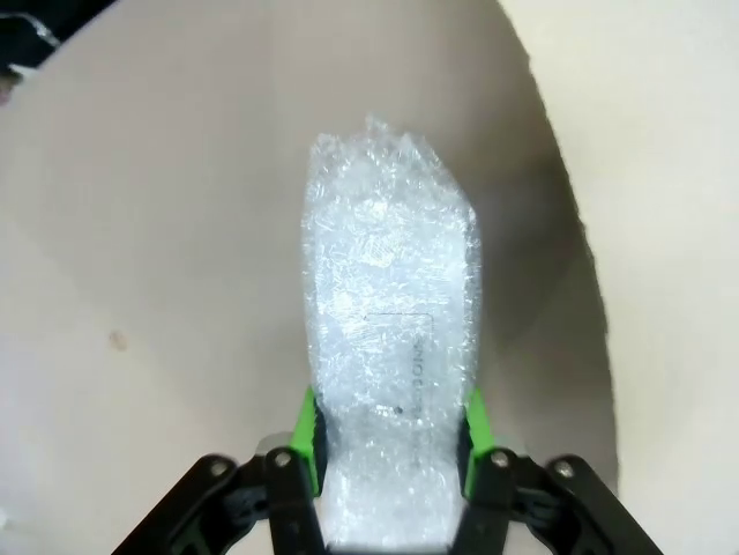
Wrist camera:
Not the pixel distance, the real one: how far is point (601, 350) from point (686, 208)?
~103 millimetres
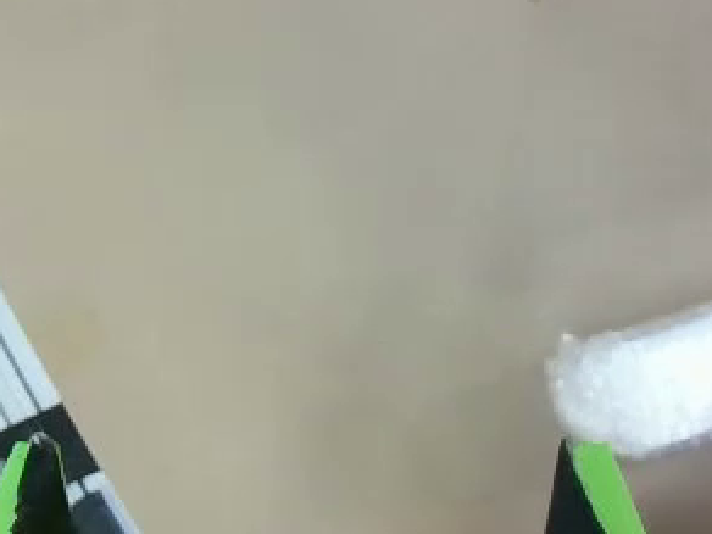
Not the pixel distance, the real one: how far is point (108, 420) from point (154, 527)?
~66 millimetres
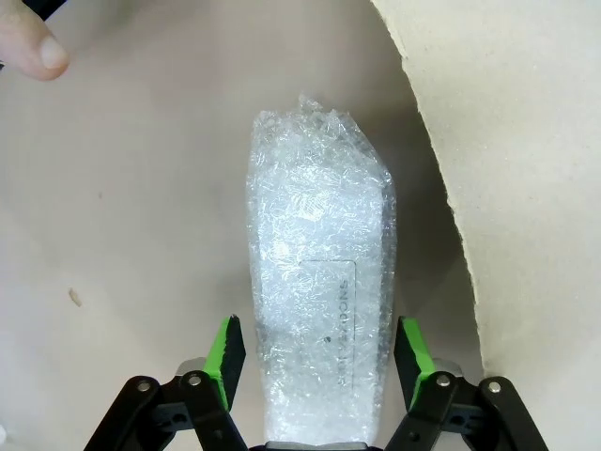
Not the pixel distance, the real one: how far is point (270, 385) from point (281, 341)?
~22 millimetres
